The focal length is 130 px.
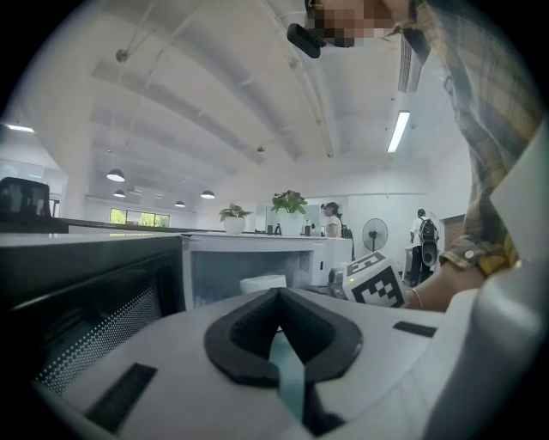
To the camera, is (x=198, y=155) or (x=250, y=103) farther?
(x=198, y=155)

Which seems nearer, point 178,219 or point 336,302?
point 336,302

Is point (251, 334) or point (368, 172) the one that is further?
point (368, 172)

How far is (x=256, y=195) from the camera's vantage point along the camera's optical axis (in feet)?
15.383

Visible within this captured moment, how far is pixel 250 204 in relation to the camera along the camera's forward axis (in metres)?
4.754

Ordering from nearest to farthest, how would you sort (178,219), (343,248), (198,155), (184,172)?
1. (343,248)
2. (198,155)
3. (184,172)
4. (178,219)

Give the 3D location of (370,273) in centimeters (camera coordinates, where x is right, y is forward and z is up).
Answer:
(10.0, 11.4, -5.6)

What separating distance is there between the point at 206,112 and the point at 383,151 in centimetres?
480.8

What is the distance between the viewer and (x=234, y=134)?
3.172 metres

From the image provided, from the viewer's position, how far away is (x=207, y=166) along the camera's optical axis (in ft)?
14.131

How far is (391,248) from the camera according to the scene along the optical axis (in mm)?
2658

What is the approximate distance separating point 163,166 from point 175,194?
71.11 inches

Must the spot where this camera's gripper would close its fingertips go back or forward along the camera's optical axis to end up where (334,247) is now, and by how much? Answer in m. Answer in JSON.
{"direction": "forward", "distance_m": 0.210}

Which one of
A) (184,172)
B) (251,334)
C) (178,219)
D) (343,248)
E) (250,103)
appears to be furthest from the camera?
(178,219)

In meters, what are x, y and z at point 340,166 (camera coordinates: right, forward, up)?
(1.891, 3.406, 1.599)

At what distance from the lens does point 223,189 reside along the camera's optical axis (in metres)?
5.346

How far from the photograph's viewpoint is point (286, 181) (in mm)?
4164

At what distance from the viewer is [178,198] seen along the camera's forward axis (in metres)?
5.288

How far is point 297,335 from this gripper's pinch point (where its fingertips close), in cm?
4.7

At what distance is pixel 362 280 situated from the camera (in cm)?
11.5

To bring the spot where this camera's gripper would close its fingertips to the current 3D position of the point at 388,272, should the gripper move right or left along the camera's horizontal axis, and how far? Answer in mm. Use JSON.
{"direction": "right", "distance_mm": 112}

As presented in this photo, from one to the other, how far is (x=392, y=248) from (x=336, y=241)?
375.5 cm

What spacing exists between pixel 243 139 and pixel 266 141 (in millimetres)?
689

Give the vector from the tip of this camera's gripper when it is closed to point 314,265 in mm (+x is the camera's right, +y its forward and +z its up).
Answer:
(95, 217, -65)

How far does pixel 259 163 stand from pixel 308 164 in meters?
1.806

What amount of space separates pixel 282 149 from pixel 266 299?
4302mm

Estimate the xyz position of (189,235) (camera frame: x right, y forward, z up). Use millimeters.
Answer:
(-154, 204, -27)
